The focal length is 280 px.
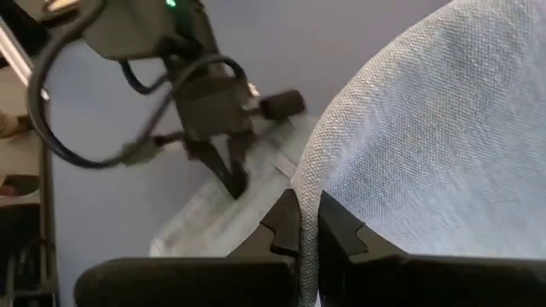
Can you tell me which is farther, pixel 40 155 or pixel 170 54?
pixel 40 155

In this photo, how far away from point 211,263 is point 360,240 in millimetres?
42

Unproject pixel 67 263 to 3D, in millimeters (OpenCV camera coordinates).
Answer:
(-238, 126, 315)

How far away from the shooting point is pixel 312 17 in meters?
0.461

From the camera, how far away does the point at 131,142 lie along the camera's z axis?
38.3cm

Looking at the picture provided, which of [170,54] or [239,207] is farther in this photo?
[239,207]

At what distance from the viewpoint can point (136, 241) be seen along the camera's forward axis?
0.319 metres

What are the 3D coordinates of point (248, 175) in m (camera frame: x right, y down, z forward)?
(-0.030, 0.025, 0.336)

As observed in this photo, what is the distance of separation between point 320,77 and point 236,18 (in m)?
0.198

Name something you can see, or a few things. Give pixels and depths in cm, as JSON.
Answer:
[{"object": "denim", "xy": [304, 184], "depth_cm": 9.6}]

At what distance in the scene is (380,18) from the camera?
0.443 meters

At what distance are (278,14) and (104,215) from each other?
40.6cm

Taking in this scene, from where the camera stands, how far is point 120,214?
0.336 meters

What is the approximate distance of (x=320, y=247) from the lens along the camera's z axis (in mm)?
79

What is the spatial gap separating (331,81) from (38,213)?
0.424 meters

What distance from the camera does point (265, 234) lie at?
6.8 centimetres

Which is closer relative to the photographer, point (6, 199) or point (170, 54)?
point (170, 54)

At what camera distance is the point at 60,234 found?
333 millimetres
